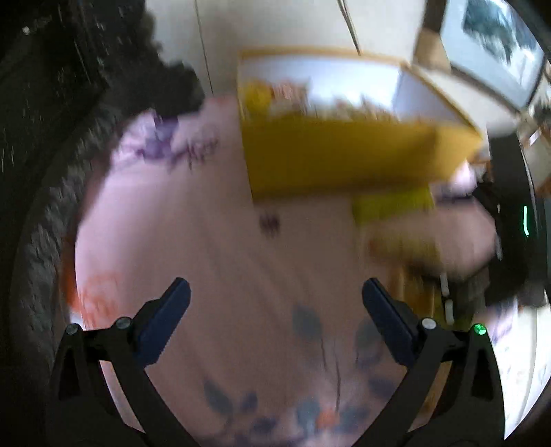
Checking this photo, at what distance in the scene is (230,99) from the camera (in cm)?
38.1

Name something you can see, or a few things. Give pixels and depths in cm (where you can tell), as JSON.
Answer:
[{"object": "green light", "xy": [525, 221]}, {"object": "yellow box", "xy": [344, 155], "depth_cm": 18.8}, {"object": "pink tablecloth", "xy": [206, 241], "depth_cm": 23.0}]

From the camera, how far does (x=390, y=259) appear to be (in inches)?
8.44

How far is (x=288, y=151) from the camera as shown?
178mm

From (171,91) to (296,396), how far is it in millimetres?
485

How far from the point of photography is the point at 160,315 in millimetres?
73

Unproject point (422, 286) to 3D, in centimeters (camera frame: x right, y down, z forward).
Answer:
(14.9, 6.9, 17.0)

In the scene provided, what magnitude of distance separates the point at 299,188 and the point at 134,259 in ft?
0.719

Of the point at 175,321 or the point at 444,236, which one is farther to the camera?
the point at 444,236

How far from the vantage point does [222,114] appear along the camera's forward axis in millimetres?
352

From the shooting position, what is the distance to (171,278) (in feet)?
0.681

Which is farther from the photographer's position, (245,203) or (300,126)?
(245,203)

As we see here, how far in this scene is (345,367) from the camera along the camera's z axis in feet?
0.528

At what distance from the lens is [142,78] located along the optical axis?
262mm

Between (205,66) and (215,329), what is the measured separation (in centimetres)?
46.5

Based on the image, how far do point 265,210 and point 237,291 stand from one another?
0.099 meters

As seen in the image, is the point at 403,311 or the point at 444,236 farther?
the point at 444,236

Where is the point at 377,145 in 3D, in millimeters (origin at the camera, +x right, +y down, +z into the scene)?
(97, -71, 178)
